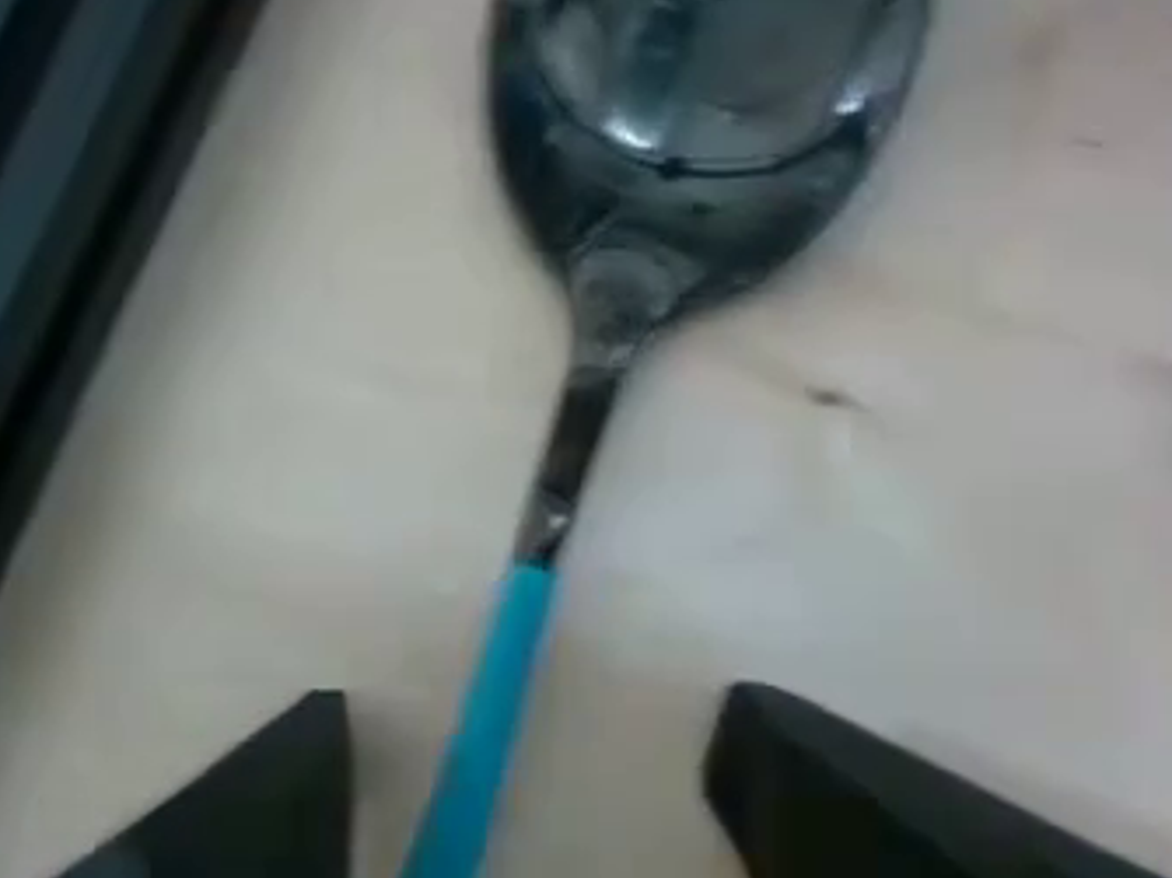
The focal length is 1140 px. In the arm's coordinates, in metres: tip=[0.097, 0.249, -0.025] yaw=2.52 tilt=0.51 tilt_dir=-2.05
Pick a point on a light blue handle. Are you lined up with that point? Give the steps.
Light blue handle: pixel (467, 792)
Spot straight below the gripper: (544, 741)
Error right in the image ≈ -0.007 m
Error up in the image ≈ -0.004 m
Image right, in the arm's axes = (cos(yaw), sin(yaw)) = (cos(2.52), sin(2.52)) = (-0.813, 0.582)
Image up, in the arm's axes = (-sin(yaw), cos(yaw)) = (-0.582, -0.813)
Move = error right × image right + error up × image up = -0.007 × (-0.813, 0.582) + (-0.004) × (-0.582, -0.813) = (0.008, -0.001) m
Target = tip + move = (0.097, 0.249) + (0.008, -0.001) = (0.105, 0.248) m
Distance to move = √(0.008² + (-0.001)²) = 0.008 m
Lined up (within 0.02 m)? 0.008 < 0.02, so yes
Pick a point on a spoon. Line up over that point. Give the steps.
Spoon: pixel (568, 459)
Spot straight below the gripper: (544, 741)
Error right in the image ≈ 0.002 m
Error up in the image ≈ 0.025 m
Image right, in the arm's axes = (cos(yaw), sin(yaw)) = (cos(2.52), sin(2.52)) = (-0.813, 0.582)
Image up, in the arm's axes = (-sin(yaw), cos(yaw)) = (-0.582, -0.813)
Move = error right × image right + error up × image up = 0.002 × (-0.813, 0.582) + 0.025 × (-0.582, -0.813) = (-0.016, -0.019) m
Target = tip + move = (0.097, 0.249) + (-0.016, -0.019) = (0.081, 0.230) m
Distance to move = √((-0.016)² + (-0.019)²) = 0.025 m
Already lined up (within 0.02 m)? 0.025 ≥ 0.02, so no
